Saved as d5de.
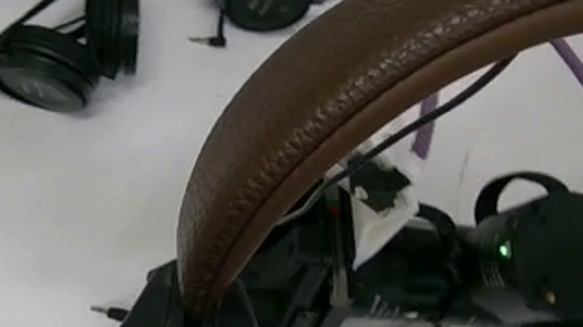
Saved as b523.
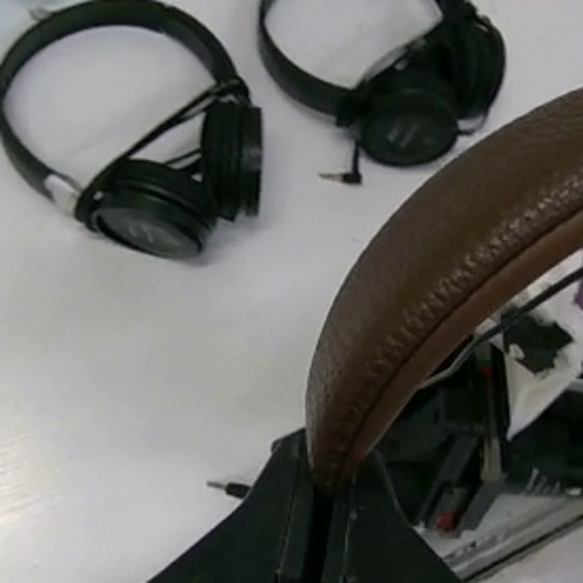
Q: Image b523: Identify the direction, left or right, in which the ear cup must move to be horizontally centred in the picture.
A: Right.
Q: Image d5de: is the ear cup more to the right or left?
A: Left.
